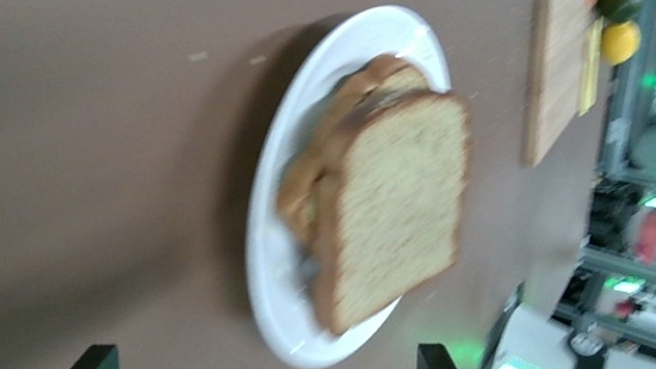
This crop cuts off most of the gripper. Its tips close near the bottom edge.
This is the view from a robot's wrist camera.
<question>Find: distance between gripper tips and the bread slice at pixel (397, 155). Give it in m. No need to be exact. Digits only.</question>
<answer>0.15</answer>
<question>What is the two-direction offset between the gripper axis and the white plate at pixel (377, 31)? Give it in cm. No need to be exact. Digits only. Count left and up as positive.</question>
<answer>-5, 12</answer>
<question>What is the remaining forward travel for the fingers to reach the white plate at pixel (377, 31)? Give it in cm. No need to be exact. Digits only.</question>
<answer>16</answer>
